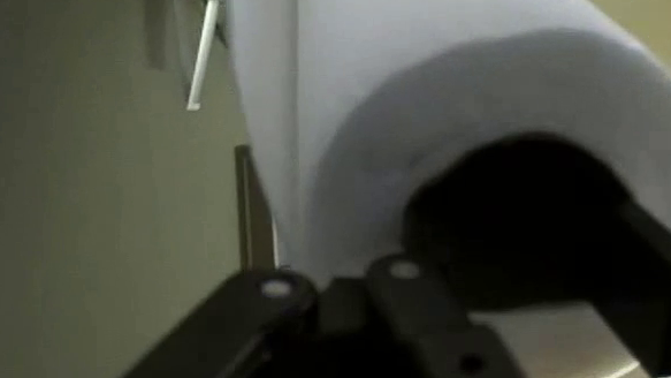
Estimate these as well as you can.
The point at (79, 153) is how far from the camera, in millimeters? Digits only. 2674
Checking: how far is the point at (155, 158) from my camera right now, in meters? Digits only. 2.597
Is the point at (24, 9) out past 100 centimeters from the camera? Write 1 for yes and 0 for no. 1
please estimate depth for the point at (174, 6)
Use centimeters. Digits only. 247.1
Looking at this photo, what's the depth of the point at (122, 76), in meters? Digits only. 2.644
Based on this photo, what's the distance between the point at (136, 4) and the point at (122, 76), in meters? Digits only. 0.232
